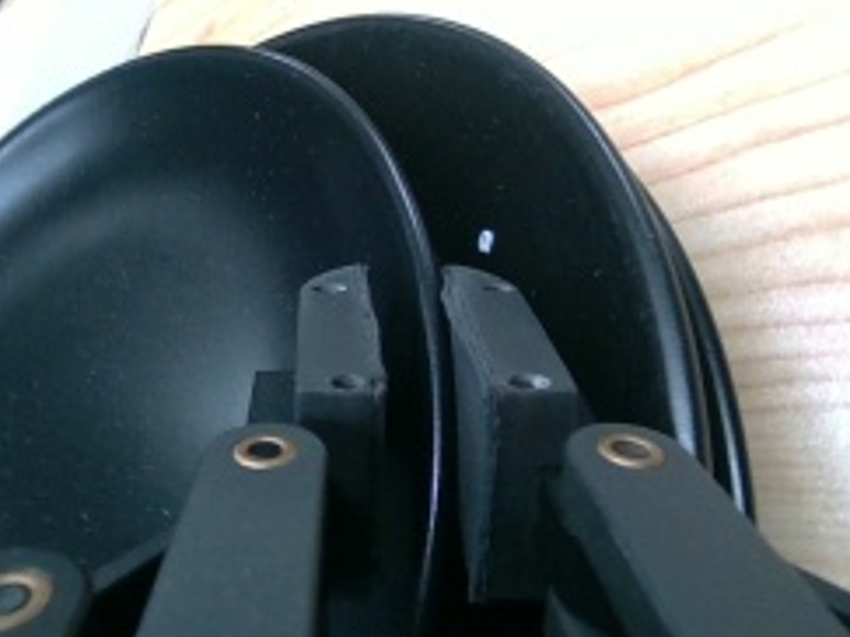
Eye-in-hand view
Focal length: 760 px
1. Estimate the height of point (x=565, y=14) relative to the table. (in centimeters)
0.0 centimeters
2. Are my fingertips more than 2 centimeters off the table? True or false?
true
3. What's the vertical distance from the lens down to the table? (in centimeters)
11.4 centimeters
